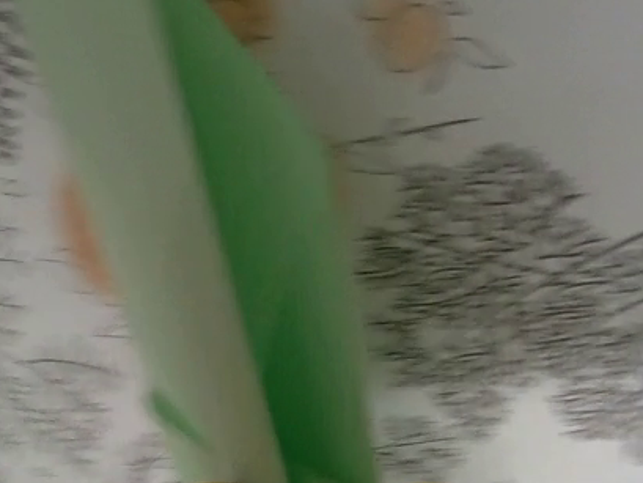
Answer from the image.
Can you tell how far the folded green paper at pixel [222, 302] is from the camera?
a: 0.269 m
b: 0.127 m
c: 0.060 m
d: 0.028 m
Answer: b
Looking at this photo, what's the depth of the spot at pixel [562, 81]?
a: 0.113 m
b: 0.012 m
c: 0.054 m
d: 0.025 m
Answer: a
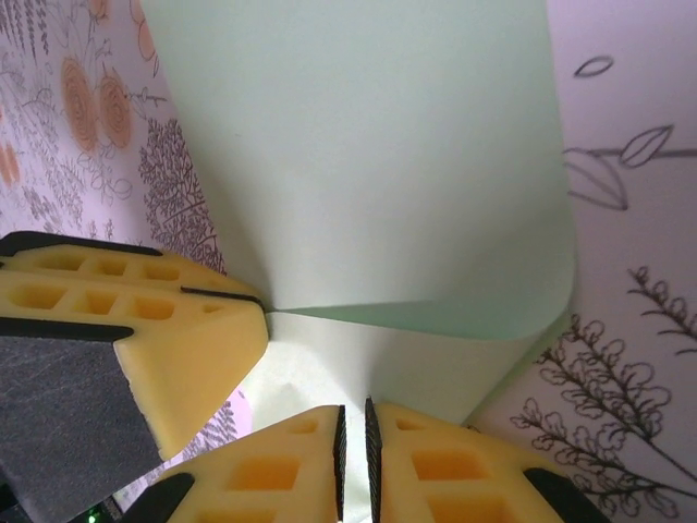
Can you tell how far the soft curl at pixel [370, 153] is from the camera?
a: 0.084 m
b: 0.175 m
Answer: a
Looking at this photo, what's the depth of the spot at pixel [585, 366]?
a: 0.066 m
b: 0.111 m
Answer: a
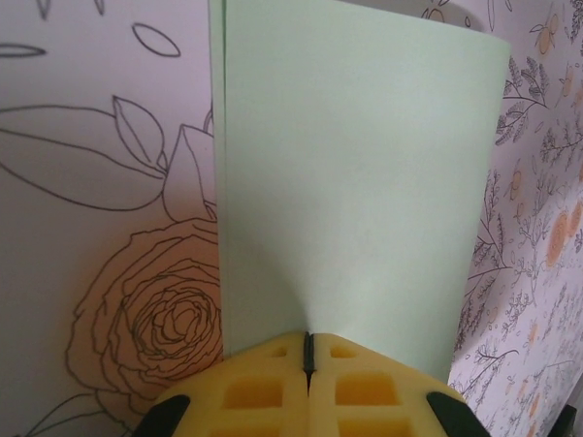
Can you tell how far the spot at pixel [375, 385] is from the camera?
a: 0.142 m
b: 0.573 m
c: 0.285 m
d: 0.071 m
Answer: d
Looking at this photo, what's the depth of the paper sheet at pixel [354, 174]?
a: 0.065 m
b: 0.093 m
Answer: b
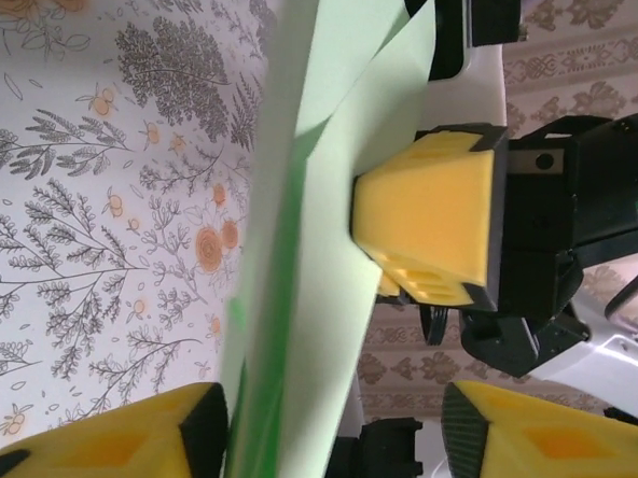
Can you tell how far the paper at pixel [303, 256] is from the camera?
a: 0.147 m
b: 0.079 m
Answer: b
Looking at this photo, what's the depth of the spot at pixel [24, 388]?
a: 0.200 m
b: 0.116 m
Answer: a
